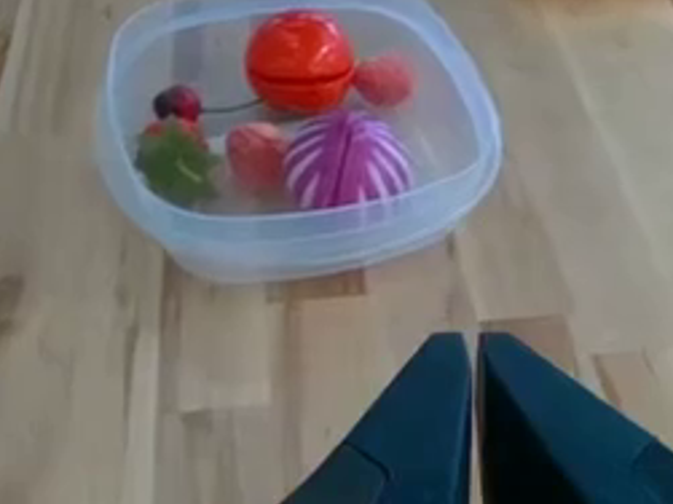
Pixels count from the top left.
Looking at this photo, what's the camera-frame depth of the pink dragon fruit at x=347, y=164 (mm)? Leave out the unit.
379

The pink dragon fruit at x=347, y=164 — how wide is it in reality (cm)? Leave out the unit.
5.2

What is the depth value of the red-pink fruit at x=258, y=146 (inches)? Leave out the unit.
15.7

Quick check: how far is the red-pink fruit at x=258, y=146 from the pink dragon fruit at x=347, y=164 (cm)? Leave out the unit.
4.7

